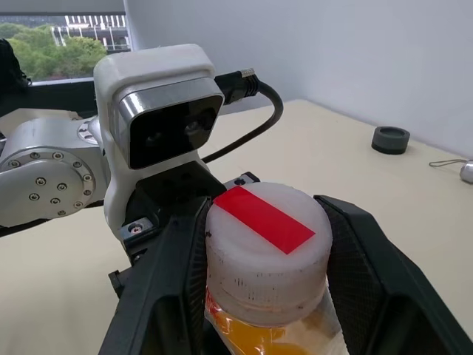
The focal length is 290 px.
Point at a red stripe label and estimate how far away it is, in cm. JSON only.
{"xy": [284, 232], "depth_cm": 8.4}
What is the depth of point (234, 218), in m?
0.091
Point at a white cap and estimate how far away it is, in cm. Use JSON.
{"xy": [267, 277], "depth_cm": 7.7}
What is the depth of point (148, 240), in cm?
13.5
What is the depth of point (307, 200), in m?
0.096
